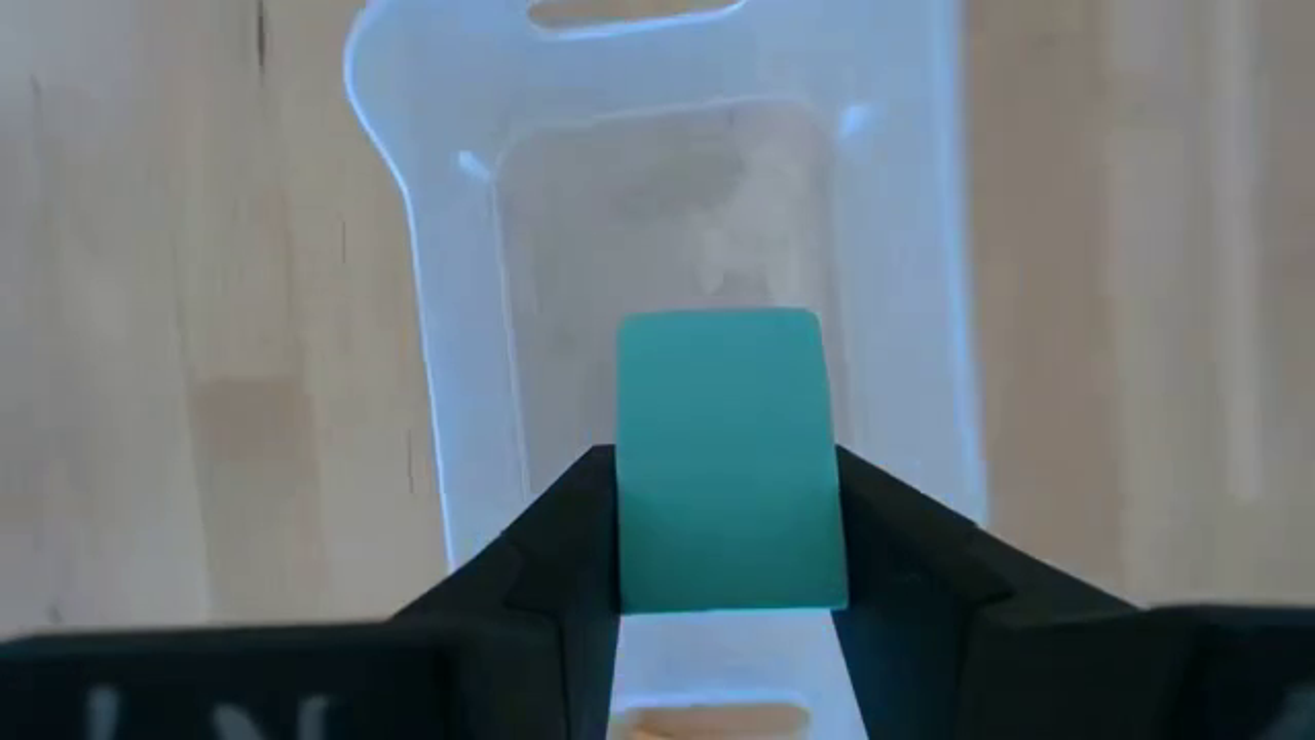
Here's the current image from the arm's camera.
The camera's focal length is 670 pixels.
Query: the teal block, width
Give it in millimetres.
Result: 28
